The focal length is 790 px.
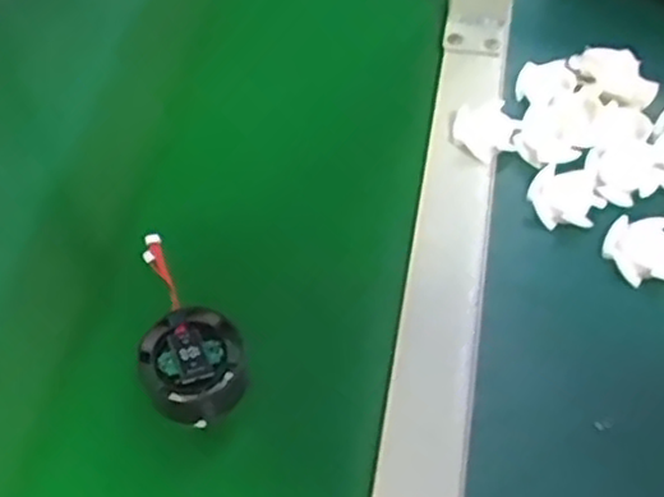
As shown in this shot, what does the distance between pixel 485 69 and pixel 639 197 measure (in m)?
0.133

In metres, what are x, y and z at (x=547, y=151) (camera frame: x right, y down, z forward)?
(0.128, -0.058, 0.488)

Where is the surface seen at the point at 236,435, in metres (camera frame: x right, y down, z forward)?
(-0.074, 0.144, 0.605)

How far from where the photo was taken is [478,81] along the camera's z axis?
0.524 m

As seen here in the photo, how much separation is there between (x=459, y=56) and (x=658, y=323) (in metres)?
0.222

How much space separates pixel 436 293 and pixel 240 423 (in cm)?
21.1

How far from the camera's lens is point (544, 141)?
1.607 feet

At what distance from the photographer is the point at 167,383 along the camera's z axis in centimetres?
37.6

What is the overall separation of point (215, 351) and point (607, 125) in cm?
27.3

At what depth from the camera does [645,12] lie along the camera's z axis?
595mm

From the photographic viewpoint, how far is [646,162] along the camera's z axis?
1.555 feet

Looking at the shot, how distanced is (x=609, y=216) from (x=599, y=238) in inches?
0.59

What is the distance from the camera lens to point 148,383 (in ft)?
1.248

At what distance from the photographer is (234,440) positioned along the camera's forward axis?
605 millimetres

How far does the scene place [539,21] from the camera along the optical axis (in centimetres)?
61.4

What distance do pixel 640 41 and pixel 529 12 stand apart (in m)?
0.081

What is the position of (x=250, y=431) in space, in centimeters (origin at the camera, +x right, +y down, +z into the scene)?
(-6.3, 14.1, 60.5)

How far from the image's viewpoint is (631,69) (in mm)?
494
